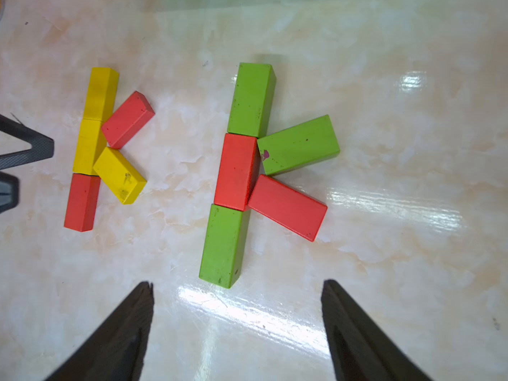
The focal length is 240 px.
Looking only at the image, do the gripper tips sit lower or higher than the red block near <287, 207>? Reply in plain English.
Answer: The gripper tips are lower in the image.
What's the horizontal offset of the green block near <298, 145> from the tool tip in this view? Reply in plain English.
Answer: Approximately 0.049 m right.
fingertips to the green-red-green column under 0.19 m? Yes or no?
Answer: yes
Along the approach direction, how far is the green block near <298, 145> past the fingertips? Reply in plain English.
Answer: It's 0.113 m.
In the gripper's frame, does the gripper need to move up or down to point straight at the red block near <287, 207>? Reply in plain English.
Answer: The gripper should go down.
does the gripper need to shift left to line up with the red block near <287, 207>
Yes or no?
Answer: no
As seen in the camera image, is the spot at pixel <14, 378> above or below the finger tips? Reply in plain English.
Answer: In the camera image, the spot at pixel <14, 378> is below the finger tips.
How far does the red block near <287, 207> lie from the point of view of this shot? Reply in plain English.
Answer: Its depth is about 0.191 m.
